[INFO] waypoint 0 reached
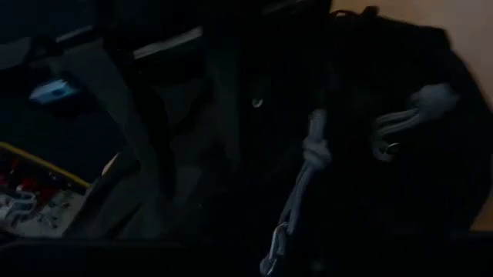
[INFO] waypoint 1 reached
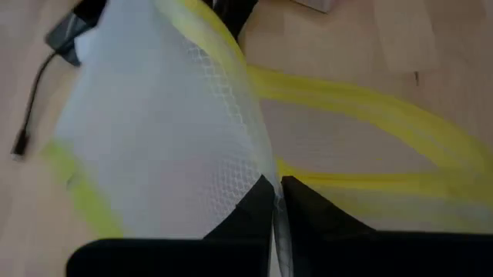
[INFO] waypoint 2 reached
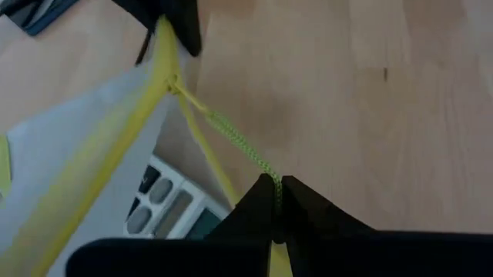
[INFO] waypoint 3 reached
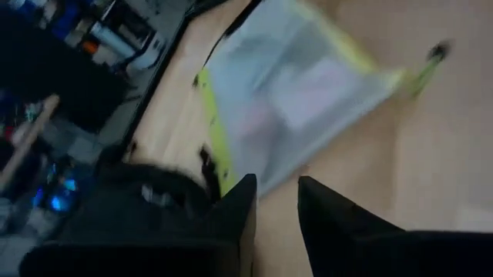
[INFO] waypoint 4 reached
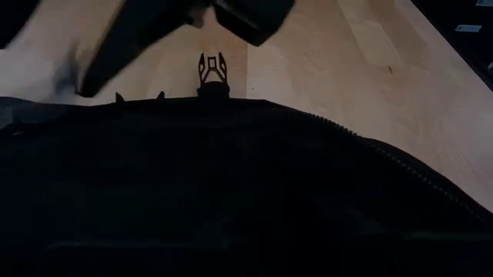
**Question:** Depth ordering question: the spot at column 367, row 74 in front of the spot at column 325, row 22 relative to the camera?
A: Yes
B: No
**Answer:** A

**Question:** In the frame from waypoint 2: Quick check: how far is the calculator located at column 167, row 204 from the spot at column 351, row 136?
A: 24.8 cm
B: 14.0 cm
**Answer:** B

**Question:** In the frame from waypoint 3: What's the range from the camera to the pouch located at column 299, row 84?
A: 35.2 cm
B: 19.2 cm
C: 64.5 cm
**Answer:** A

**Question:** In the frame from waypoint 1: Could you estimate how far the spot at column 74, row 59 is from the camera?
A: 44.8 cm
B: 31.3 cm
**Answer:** B

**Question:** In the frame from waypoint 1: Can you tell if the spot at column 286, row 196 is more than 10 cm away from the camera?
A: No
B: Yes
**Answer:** A

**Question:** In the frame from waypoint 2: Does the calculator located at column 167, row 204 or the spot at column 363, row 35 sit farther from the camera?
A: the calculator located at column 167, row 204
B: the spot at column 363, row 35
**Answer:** B

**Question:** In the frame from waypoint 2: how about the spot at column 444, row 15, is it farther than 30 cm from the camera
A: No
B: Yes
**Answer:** A

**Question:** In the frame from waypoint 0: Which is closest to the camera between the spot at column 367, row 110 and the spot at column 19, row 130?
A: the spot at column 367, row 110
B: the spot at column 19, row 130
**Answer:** A

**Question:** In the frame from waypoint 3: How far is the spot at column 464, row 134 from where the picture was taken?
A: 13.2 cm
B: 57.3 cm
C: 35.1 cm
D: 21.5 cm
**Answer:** D

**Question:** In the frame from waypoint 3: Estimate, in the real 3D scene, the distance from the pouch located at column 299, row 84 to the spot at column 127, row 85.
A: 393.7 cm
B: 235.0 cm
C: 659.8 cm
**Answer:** A

